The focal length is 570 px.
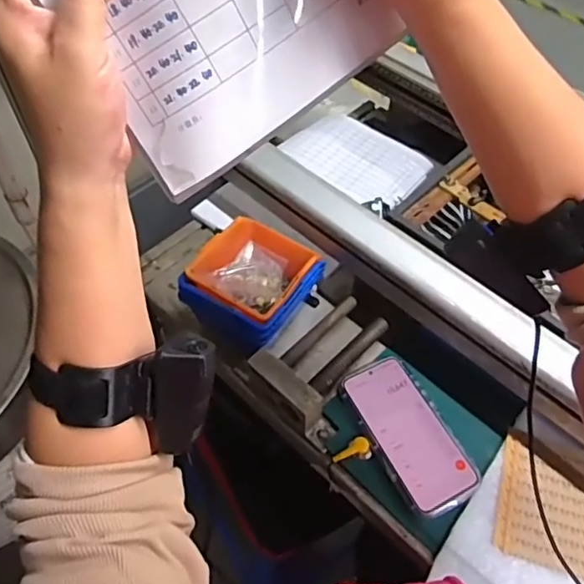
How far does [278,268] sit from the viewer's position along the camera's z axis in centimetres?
68.9

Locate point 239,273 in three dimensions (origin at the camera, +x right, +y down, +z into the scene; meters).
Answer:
(-0.062, -0.022, 0.677)

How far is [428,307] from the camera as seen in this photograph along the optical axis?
586mm

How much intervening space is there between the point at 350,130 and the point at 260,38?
0.624m

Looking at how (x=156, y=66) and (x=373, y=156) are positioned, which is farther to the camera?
(x=373, y=156)

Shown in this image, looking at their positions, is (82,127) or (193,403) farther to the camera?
(193,403)

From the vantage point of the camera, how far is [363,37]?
0.314 m

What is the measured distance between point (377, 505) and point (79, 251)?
0.416 metres

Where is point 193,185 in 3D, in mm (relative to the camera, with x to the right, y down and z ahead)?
(-52, -57, 302)

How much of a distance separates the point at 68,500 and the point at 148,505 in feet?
0.145

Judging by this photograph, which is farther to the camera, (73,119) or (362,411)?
(362,411)

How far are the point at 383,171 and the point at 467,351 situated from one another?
1.143 feet

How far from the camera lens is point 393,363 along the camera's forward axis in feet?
2.108

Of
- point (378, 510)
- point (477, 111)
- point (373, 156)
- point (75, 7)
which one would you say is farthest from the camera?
point (373, 156)

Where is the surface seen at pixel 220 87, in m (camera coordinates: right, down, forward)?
(-0.036, -0.103, 0.287)

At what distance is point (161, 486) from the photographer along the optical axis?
34.6 cm

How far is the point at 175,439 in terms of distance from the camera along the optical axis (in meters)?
0.348

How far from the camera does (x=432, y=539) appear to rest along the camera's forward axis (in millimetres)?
552

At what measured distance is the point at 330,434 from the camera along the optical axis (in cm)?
60.5

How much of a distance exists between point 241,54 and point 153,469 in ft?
0.786

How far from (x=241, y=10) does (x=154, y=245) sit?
1.728ft

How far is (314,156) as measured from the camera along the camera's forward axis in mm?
849

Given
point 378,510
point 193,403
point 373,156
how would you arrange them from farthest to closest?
1. point 373,156
2. point 378,510
3. point 193,403
